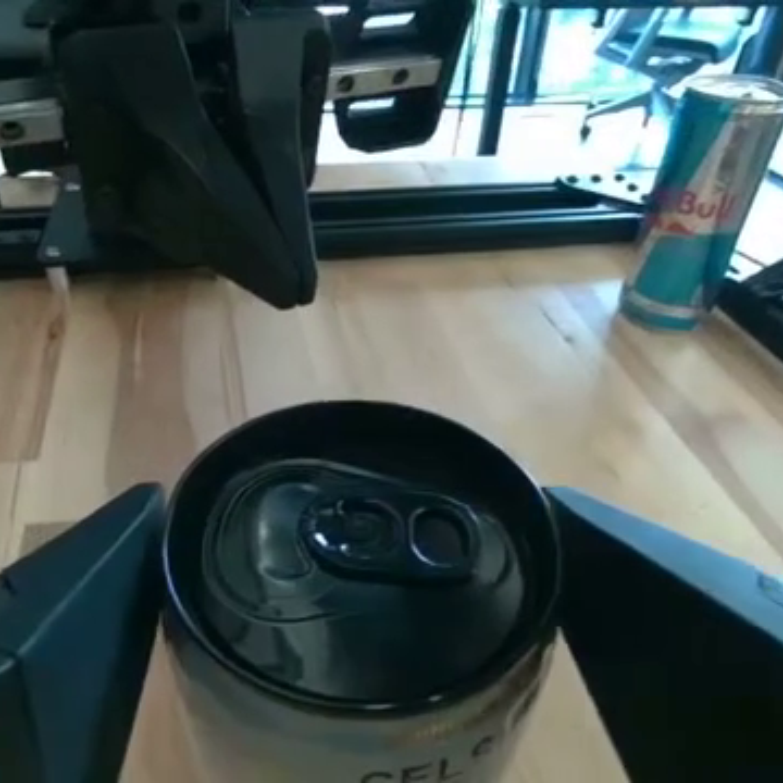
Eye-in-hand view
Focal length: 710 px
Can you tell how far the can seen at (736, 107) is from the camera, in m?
0.350 m

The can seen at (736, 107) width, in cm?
5.1 cm

